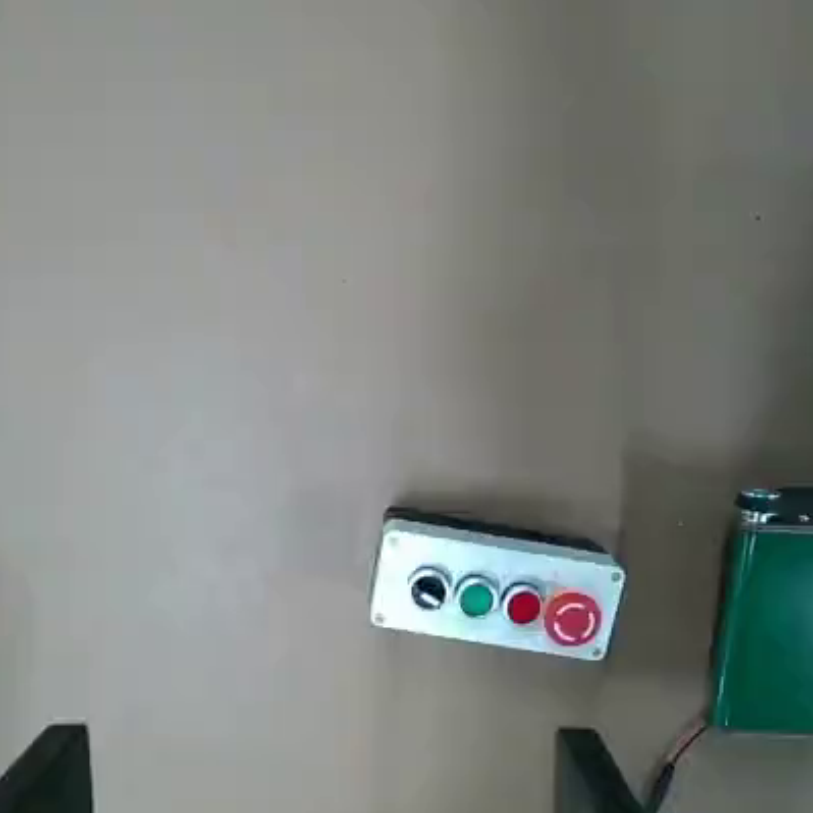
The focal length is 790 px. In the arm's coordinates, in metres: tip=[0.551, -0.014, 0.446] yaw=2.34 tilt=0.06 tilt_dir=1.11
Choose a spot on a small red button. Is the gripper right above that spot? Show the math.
Small red button: at (573, 620)
Spot straight below the gripper: (356, 440)
Error right in the picture ~ 0.149 m
Error up in the picture ~ -0.115 m
Picture right, in the arm's axes = (cos(yaw), sin(yaw)) = (cos(2.34), sin(2.34)) = (-0.696, 0.718)
Picture up, in the arm's axes = (-sin(yaw), cos(yaw)) = (-0.718, -0.696)
Move = error right * picture right + error up * picture up = 0.149 * (-0.696, 0.718) + (-0.115) * (-0.718, -0.696) = (-0.021, 0.187) m
Target = tip + move = (0.551, -0.014) + (-0.021, 0.187) = (0.530, 0.173) m
Distance to move = sqrt((-0.021)**2 + 0.187**2) = 0.188 m
Lined up (within 0.02 m)? 0.188 >= 0.02, so no
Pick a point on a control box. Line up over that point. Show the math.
Control box: at (455, 579)
Spot straight below the gripper: (356, 440)
Error right in the picture ~ 0.069 m
Error up in the picture ~ -0.090 m
Picture right, in the arm's axes = (cos(yaw), sin(yaw)) = (cos(2.34), sin(2.34)) = (-0.696, 0.718)
Picture up, in the arm's axes = (-sin(yaw), cos(yaw)) = (-0.718, -0.696)
Move = error right * picture right + error up * picture up = 0.069 * (-0.696, 0.718) + (-0.090) * (-0.718, -0.696) = (0.017, 0.112) m
Target = tip + move = (0.551, -0.014) + (0.017, 0.112) = (0.568, 0.098) m
Distance to move = sqrt(0.017**2 + 0.112**2) = 0.113 m
Lined up before the move (within 0.02 m)? 0.113 >= 0.02, so no
